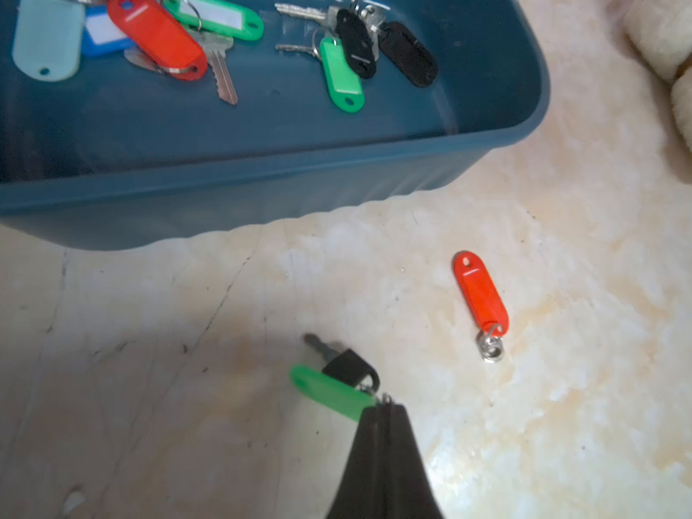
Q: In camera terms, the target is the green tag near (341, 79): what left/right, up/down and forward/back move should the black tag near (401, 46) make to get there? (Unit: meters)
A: Left by 0.038 m / down by 0.035 m / back by 0.025 m.
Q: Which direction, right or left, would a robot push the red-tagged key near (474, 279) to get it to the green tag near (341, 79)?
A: Left.
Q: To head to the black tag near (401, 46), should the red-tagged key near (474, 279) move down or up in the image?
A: Up.
